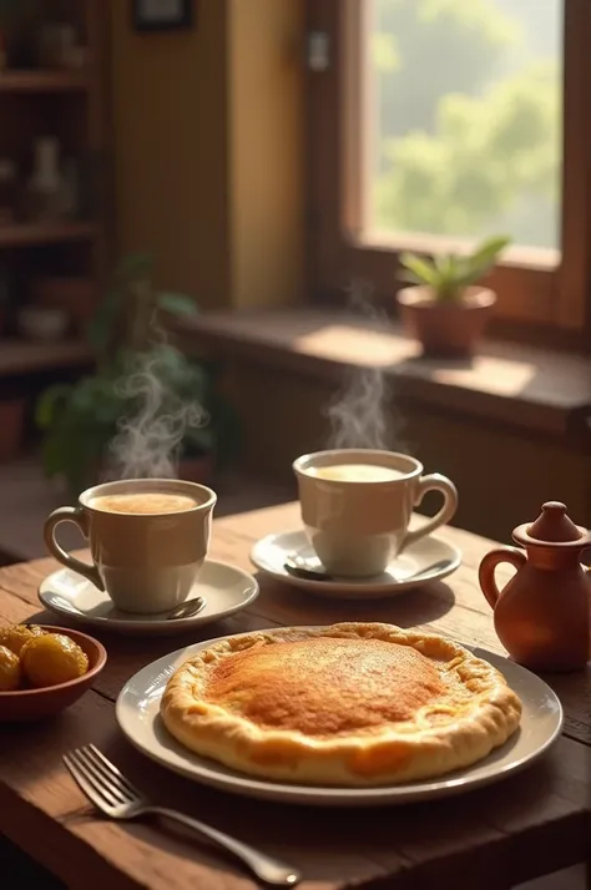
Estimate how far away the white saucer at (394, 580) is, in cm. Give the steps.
Edge pixels: (250, 557), (459, 565)
Actual size ≈ 15.1 cm
Apparent size = √((459 - 250)² + (565 - 557)²) = 209 px
Focal length ≈ 2020 px
Distance from the camera = focal length × actual size / apparent size = 2020 × 15.1 / 209 = 145.9 cm
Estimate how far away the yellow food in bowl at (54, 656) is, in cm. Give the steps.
Edge pixels: (19, 659), (88, 659)
Actual size ≈ 4.1 cm
Apparent size = 88 - 19 = 69 px
Distance from the camera = focal length × actual size / apparent size = 2020 × 4.1 / 69 = 120.0 cm
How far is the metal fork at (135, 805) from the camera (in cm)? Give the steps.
Edge pixels: (66, 753), (286, 887)
Actual size ≈ 13.9 cm
Apparent size = √((286 - 66)² + (887 - 753)²) = 258 px
Distance from the camera = focal length × actual size / apparent size = 2020 × 13.9 / 258 = 108.8 cm
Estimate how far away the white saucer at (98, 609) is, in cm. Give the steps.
Edge pixels: (39, 601), (259, 588)
Actual size ≈ 15.1 cm
Apparent size = √((259 - 39)² + (601 - 588)²) = 220 px
Distance from the camera = focal length × actual size / apparent size = 2020 × 15.1 / 220 = 138.6 cm
